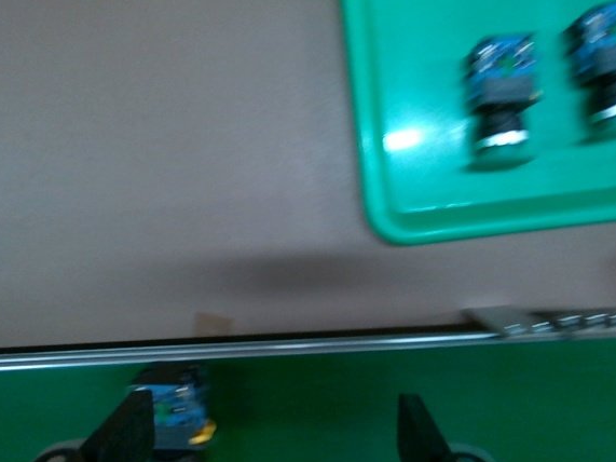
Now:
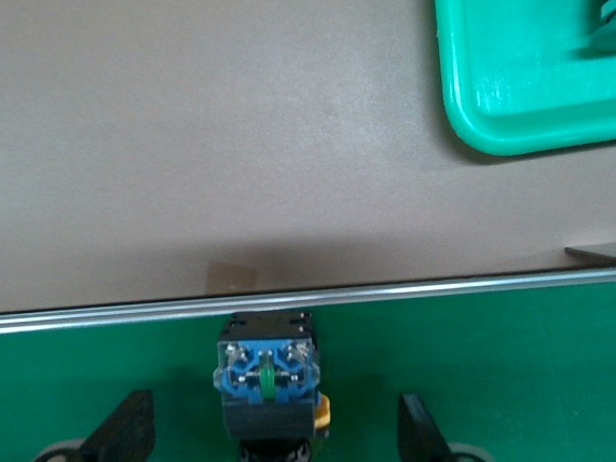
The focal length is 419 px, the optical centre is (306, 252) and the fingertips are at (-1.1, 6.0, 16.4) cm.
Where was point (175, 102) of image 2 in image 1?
[172, 194]
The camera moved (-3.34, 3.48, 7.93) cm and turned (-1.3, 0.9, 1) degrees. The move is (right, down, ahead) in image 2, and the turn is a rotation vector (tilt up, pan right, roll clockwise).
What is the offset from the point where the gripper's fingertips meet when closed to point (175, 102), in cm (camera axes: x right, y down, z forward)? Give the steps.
In image 1: (172, 194)
Lens distortion: small
Without the rotation = (172, 194) rotated by (1.3, -0.9, -1) degrees = (163, 186)
Parallax in y = 186 - 102 = 84 px
Pixels from centre = 186 - 252 = -66 px
Depth = (focal length · move down - pixels from centre · move ahead) / parallax = (419 · 3.48 - (-66) · 7.93) / 84 = (1458.12 - (-523.38)) / 84 = 1981.5 / 84 = 23.6 cm
Right of the camera = (x - centre x) · depth / focal length = (175 - 306) · 23.6 / 419 = -7.4 cm
Down from the camera = (y - centre y) · depth / focal length = (102 - 252) · 23.6 / 419 = -8.4 cm
Offset = (right, down, depth) - fingertips = (-7.4, -8.4, 23.6) - (-1.1, 6.0, 16.4) = (-6.3, -14.4, 7.2) cm
Is that point where the fingertips would close? no
